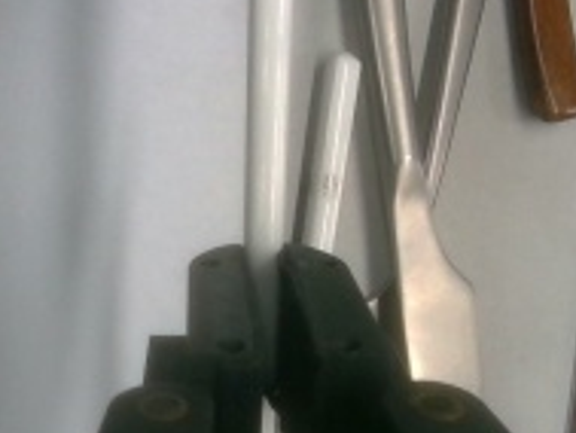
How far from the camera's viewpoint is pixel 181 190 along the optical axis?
0.158 metres

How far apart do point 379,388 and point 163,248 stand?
0.093 meters

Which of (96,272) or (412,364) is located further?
(412,364)

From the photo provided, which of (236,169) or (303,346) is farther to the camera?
(236,169)

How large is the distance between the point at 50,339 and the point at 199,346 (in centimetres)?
8.3

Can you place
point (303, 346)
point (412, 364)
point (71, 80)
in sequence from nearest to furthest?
point (303, 346)
point (71, 80)
point (412, 364)

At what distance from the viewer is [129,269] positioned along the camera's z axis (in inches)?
6.06

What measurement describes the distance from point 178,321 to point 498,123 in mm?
103

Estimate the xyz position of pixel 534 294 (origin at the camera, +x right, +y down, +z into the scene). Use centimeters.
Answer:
(6.9, 2.2, 19.8)

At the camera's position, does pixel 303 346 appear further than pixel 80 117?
No

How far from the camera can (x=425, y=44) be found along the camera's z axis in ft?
0.599

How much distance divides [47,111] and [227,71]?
44 millimetres

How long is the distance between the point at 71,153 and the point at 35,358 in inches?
1.89

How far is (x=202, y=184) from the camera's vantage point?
0.160 m

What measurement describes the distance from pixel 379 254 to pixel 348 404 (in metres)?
0.106

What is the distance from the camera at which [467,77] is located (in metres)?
0.188

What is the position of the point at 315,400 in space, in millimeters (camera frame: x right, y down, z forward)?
(3, 21, 75)

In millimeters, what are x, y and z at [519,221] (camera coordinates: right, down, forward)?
(64, 2, 195)

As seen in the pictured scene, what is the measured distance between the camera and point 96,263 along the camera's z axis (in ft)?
0.495

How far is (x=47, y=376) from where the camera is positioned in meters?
0.147

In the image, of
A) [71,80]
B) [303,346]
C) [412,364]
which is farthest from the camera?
[412,364]

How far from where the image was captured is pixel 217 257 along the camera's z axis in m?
0.105

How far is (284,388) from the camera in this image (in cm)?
8.8
